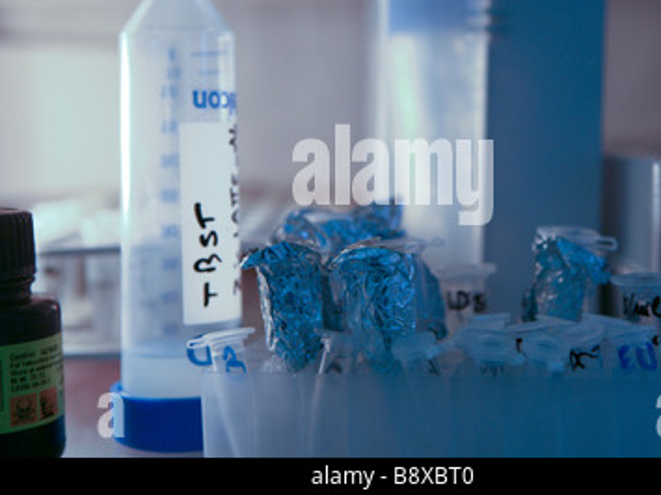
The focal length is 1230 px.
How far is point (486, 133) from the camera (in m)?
0.37
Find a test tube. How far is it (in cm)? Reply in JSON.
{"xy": [175, 187], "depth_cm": 30.1}
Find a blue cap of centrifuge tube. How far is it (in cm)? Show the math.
Location: (157, 423)
Opposite edges: (114, 414), (202, 432)
Apparent size = sqrt((202 - 114)^2 + (432 - 414)^2) = 90 px
Actual size ≈ 2.1 cm
Distance from the camera = focal length * actual size / apparent size = 1230 * 2.1 / 90 = 28.7 cm
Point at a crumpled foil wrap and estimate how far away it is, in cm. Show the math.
Location: (291, 300)
Opposite edges: (283, 242), (300, 369)
Apparent size = sqrt((300 - 283)^2 + (369 - 242)^2) = 128 px
Actual size ≈ 2.9 cm
Distance from the camera = focal length * actual size / apparent size = 1230 * 2.9 / 128 = 27.9 cm
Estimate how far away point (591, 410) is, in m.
0.26
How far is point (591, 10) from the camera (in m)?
0.37
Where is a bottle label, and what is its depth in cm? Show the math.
Location: (209, 224)
Opposite edges: (207, 123), (213, 322)
Apparent size = sqrt((213 - 207)^2 + (322 - 123)^2) = 199 px
Actual size ≈ 4.9 cm
Distance from the camera = focal length * actual size / apparent size = 1230 * 4.9 / 199 = 30.3 cm
